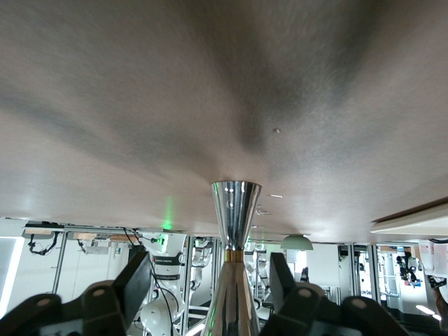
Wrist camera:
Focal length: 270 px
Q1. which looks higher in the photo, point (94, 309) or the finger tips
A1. the finger tips

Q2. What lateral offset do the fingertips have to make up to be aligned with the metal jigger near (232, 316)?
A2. 0.014 metres right

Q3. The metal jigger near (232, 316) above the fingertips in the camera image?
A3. no

